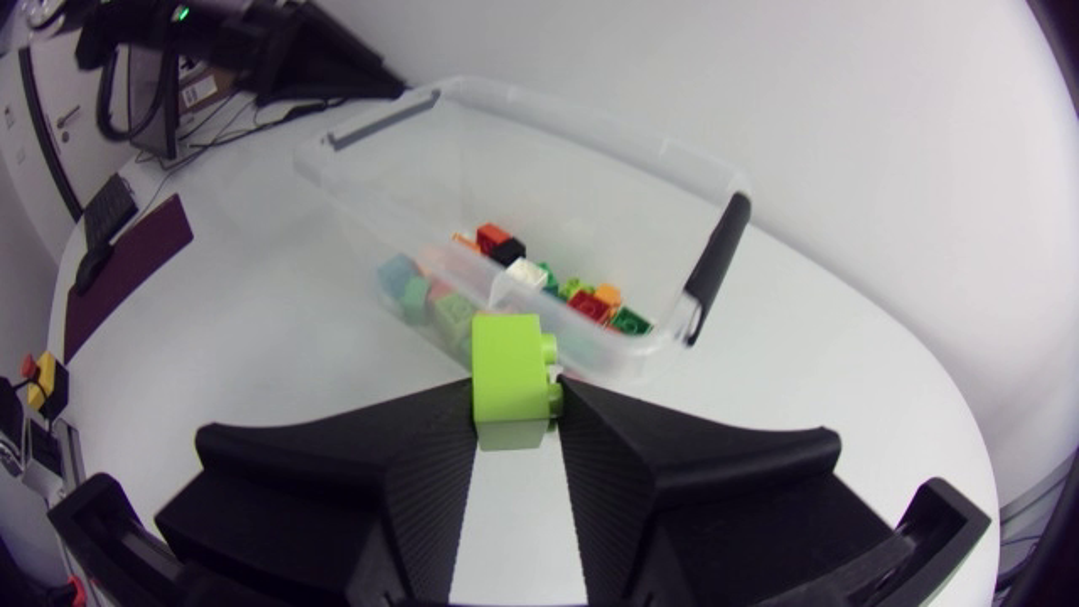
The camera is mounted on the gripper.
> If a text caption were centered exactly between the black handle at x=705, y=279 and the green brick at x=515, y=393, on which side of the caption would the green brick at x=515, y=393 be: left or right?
left
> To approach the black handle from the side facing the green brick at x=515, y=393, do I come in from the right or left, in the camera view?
left
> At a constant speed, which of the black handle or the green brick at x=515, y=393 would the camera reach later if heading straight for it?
the black handle
